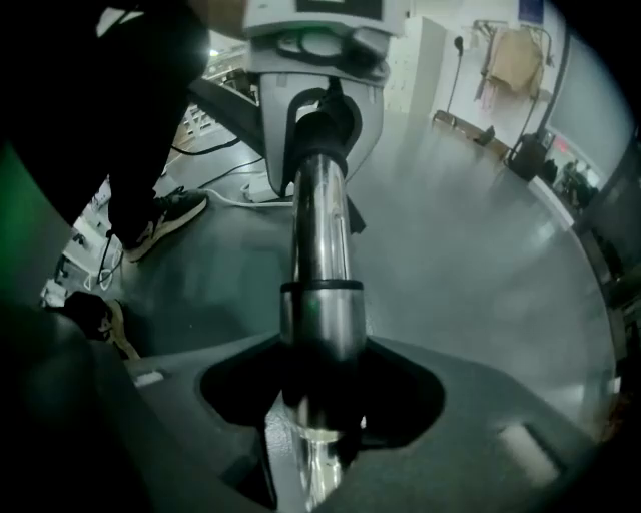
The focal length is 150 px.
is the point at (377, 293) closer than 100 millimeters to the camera no
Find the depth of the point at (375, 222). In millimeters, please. 293 millimeters
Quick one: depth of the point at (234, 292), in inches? 8.9 inches
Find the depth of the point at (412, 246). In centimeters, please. 26.1 centimeters
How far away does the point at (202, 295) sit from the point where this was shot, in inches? 8.8 inches
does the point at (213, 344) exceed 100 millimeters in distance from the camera yes
